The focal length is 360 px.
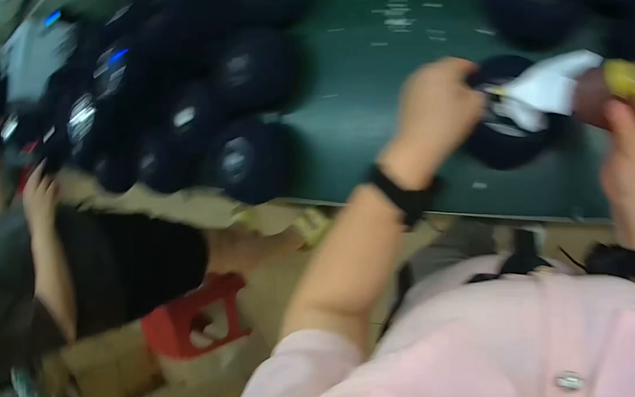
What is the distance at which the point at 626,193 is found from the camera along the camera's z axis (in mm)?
230

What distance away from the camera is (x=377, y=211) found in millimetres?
323

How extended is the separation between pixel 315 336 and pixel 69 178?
0.93m

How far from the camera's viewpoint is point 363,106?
1.693ft

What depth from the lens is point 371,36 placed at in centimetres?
49.3

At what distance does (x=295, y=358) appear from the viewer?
0.25 meters

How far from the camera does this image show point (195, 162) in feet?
1.99

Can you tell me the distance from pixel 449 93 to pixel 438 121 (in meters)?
0.03

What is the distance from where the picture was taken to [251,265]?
1622mm

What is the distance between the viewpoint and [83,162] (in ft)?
2.53

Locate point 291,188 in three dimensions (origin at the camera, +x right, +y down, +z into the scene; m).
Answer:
(-0.040, -0.014, 0.552)

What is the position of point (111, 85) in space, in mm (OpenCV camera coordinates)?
(-357, -174, 507)

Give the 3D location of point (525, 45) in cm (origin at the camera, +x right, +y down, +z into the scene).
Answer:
(27.8, -21.0, 39.5)

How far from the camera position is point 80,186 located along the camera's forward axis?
2.663 ft

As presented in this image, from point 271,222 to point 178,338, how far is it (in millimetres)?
650
